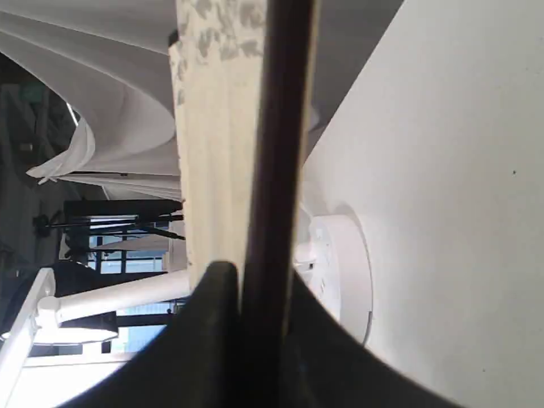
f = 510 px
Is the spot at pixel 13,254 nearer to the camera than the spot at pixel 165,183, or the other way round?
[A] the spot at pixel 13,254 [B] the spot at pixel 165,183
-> B
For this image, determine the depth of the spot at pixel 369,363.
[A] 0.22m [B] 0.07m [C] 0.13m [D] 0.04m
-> B
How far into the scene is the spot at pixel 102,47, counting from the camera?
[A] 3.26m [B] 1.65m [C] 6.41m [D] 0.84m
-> B
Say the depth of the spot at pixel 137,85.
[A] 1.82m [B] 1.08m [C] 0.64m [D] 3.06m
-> A
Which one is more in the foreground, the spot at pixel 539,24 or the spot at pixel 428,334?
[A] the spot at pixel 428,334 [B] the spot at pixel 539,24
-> B
